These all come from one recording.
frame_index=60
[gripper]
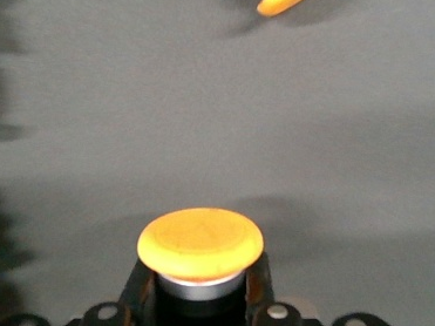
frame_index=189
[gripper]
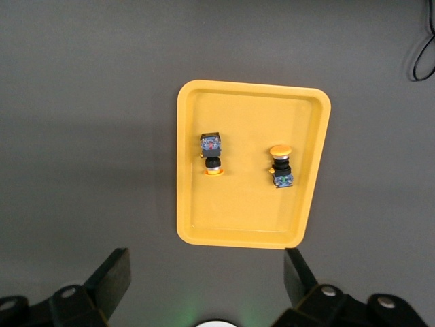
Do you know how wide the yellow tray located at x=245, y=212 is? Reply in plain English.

Around 27 cm, I'd say.

